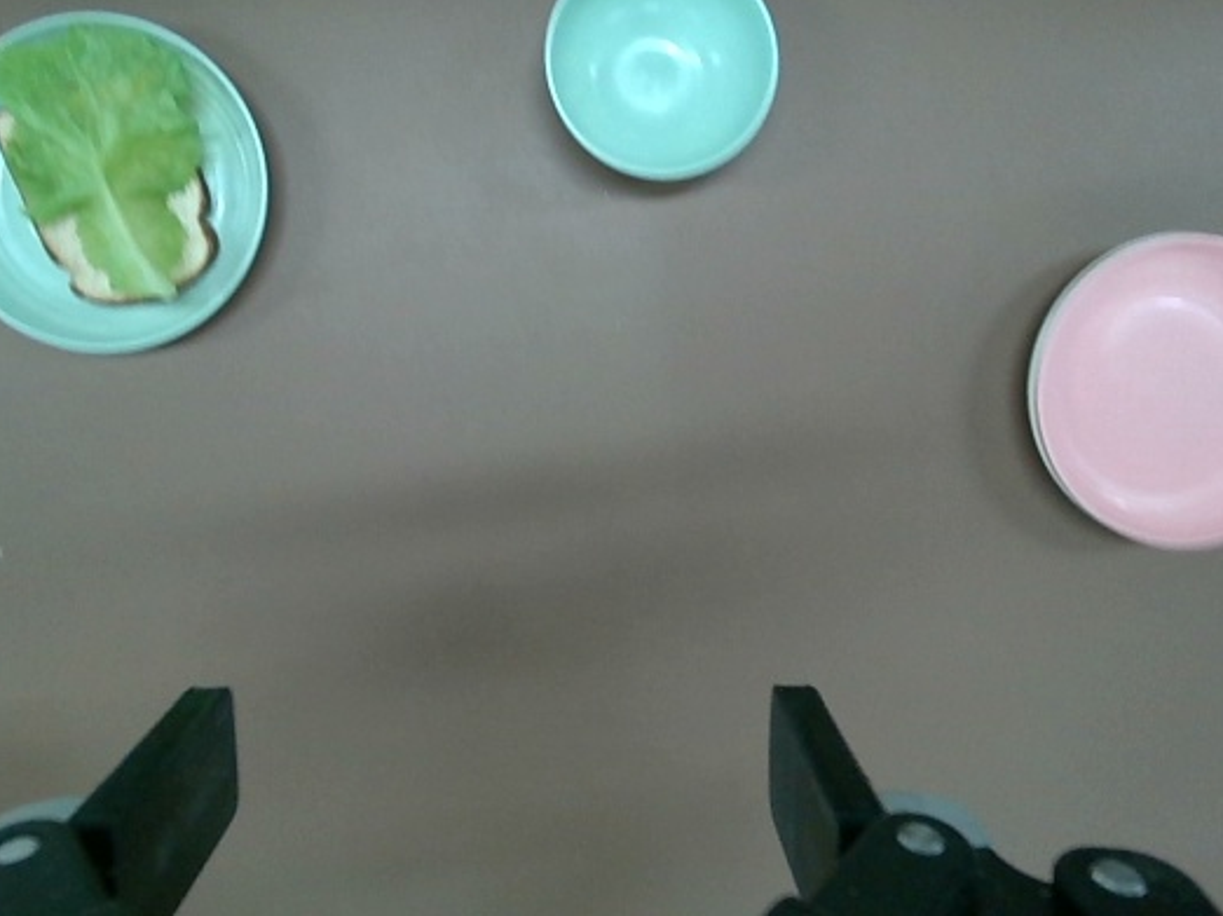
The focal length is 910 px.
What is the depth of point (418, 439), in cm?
58.0
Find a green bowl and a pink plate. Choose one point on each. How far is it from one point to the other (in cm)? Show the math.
Green bowl: pixel (661, 48), depth ~ 55.8 cm
Pink plate: pixel (1167, 376), depth ~ 58.9 cm
Offset across the image ~ 39.1 cm
Depth offset = 58.9 - 55.8 = 3.1 cm
Straight-line distance = sqrt(offset across the image**2 + depth offset**2) = sqrt(39.1**2 + 3.1**2) = 39.2 cm
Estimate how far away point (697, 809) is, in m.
0.602
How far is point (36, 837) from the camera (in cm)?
10.6
